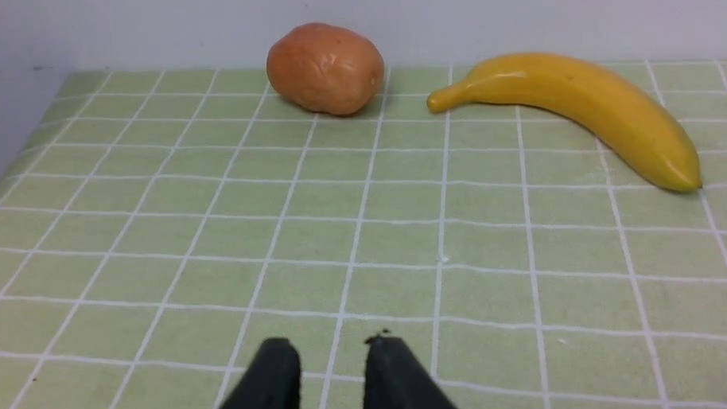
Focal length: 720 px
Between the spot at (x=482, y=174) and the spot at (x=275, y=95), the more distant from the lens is the spot at (x=275, y=95).
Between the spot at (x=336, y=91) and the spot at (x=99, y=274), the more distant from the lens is the spot at (x=336, y=91).
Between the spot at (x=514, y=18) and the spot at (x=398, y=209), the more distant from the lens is the spot at (x=514, y=18).
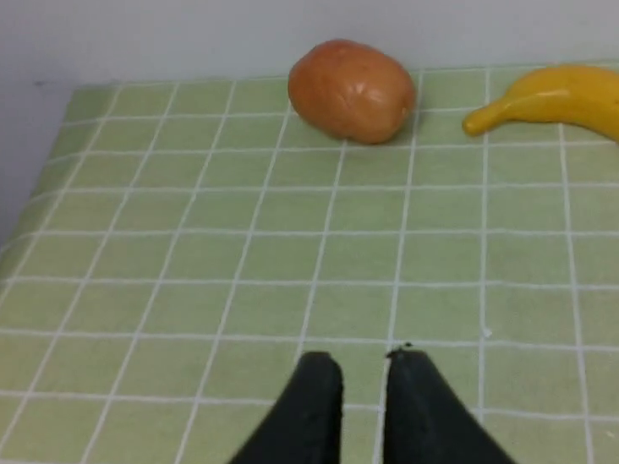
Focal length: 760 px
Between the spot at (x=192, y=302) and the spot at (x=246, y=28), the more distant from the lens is the spot at (x=246, y=28).
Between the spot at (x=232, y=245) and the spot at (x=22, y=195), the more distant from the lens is the spot at (x=22, y=195).
